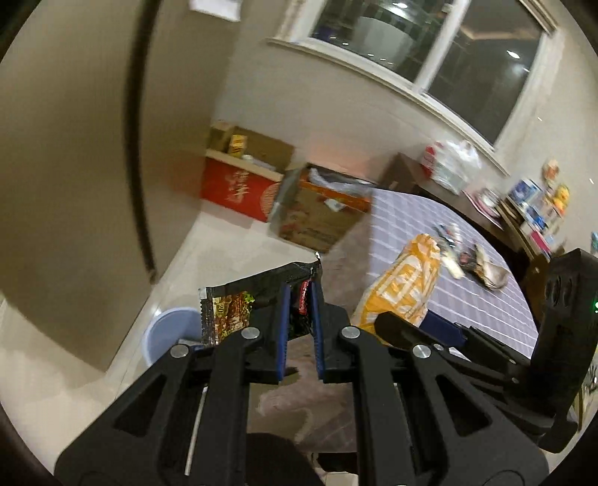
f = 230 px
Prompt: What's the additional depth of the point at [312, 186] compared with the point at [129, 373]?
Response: 52.5 cm

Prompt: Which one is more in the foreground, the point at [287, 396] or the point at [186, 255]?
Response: The point at [287, 396]

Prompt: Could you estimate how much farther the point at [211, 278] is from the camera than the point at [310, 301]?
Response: 81.4 cm

